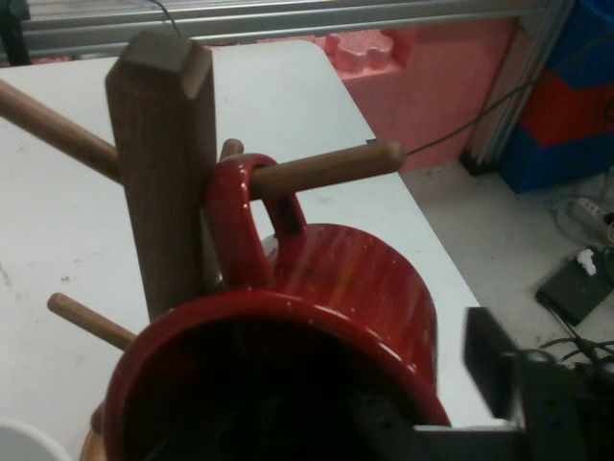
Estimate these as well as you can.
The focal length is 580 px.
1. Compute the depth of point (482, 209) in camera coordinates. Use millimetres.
1413 millimetres
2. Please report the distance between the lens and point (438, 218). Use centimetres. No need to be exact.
138 centimetres
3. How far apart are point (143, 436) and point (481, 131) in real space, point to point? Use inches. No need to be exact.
54 inches
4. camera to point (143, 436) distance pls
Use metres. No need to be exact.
0.18 metres
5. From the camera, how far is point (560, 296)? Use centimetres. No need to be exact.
122 centimetres
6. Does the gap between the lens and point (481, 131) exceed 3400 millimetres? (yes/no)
no
